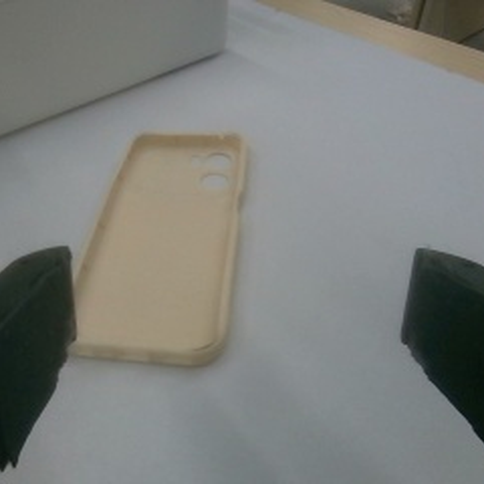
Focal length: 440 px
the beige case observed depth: 23 cm
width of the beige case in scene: 8 cm
